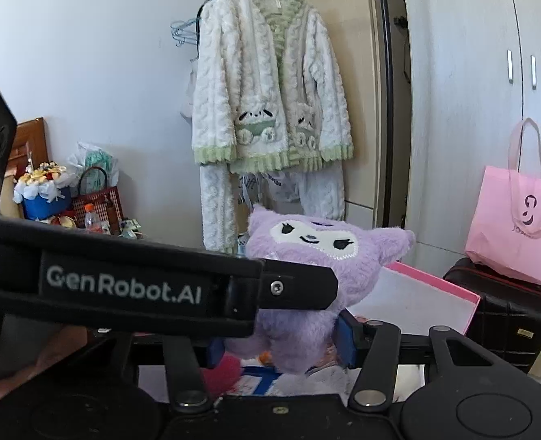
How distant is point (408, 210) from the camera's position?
3.026 ft

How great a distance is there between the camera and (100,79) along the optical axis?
3.495ft

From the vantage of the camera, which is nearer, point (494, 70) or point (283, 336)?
point (283, 336)

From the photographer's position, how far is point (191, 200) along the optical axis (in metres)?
1.510

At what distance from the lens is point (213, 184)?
3.065ft

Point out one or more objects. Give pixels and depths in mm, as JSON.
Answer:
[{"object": "pink box", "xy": [416, 300], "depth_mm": 292}, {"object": "fuzzy white cardigan", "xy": [270, 88], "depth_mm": 863}, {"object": "dark suitcase", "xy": [507, 312], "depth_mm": 547}]

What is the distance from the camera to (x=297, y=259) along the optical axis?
146 mm

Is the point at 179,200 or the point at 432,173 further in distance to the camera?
the point at 179,200

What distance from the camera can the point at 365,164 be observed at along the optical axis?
1.107 meters

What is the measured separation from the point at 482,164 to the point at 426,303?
0.660 metres

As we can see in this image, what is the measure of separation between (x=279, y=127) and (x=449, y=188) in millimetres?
553

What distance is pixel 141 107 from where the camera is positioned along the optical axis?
1.224 metres

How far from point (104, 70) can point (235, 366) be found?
132.6cm

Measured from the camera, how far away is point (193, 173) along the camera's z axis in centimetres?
147.7

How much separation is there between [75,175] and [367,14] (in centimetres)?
125.3

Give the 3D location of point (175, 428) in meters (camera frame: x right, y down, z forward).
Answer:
(-0.018, 0.038, 0.044)

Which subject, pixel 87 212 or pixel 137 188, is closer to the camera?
pixel 87 212

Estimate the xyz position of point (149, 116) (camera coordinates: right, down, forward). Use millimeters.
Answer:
(-557, -485, 1262)
